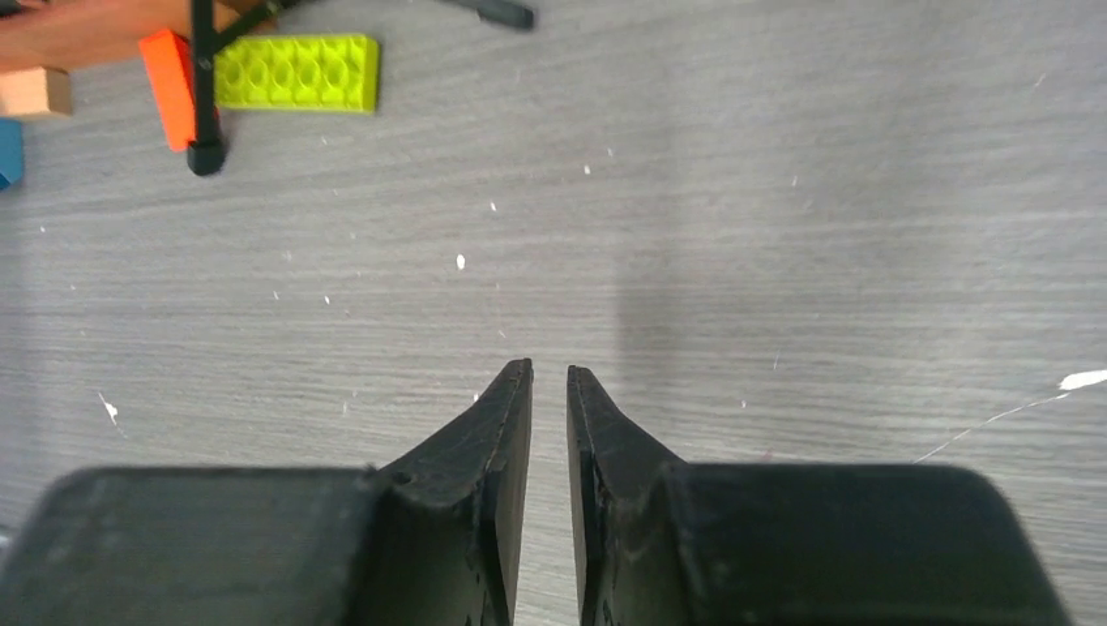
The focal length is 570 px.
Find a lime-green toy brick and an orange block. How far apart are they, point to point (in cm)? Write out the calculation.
Lime-green toy brick: at (298, 72), depth ≈ 26.8 cm
Orange block: at (163, 46), depth ≈ 28.3 cm
Offset across the image ≈ 7.8 cm
Depth offset = 28.3 - 26.8 = 1.5 cm
Distance = √(offset across the image² + depth offset²) = √(7.8² + 1.5²) = 7.9 cm
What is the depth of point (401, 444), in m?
0.278
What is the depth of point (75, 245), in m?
0.357
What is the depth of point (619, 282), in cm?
23.0
